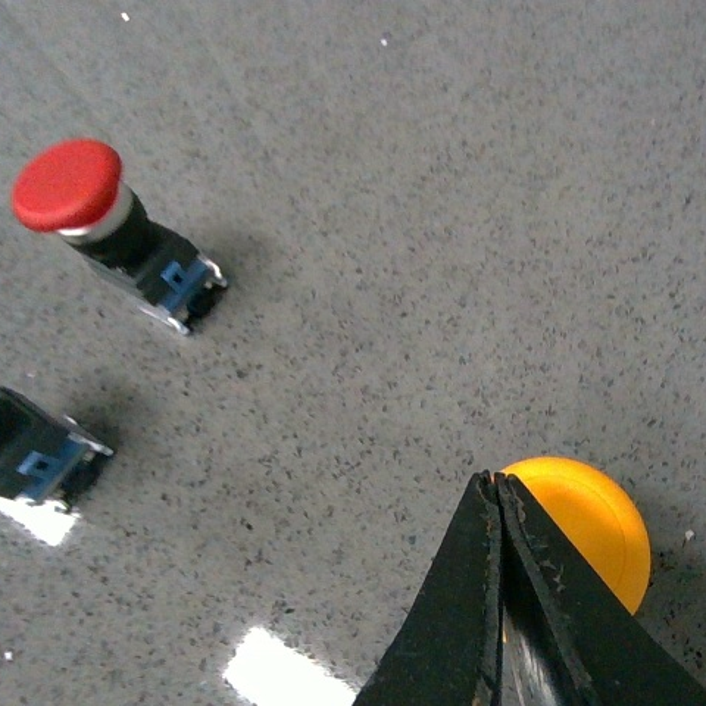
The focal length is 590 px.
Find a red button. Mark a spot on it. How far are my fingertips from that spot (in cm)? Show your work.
Where the fingertips would meet: at (471, 491), depth ≈ 10.0 cm
Red button: at (66, 187), depth ≈ 18.8 cm
Ahead = object depth - fingertip depth = 18.8 - 10.0 = 8.8 cm
Right of the fingertips ≈ -12.4 cm
Down from the fingertips ≈ -7.8 cm
Total distance = √(ahead² + right² + down²) = √(8.8² + (-12.4)² + (-7.8)²) = 17.1 cm
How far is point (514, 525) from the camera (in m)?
0.082
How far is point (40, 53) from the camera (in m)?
0.369
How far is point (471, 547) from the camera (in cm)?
7.8
